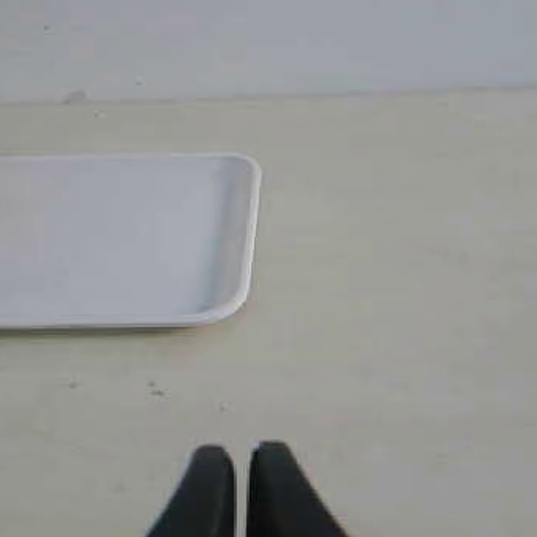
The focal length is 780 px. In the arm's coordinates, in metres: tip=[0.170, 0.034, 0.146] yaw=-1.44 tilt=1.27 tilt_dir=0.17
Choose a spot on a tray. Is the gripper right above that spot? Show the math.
Tray: pixel (51, 242)
Spot straight below the gripper: below the image
Offset right in the image ≈ -0.135 m
Offset up in the image ≈ 0.334 m
Image right, in the arm's axes = (cos(yaw), sin(yaw)) = (cos(-1.44), sin(-1.44)) = (0.130, -0.991)
Image up, in the arm's axes = (-sin(yaw), cos(yaw)) = (0.991, 0.130)
Move = offset right × image right + offset up × image up = -0.135 × (0.130, -0.991) + 0.334 × (0.991, 0.130) = (0.313, 0.177) m
New position = tip + move = (0.170, 0.034) + (0.313, 0.177) = (0.483, 0.211) m
Length of the move = √(0.313² + 0.177²) = 0.360 m
Lined up (within 0.02 m)? 0.360 ≥ 0.02, so no
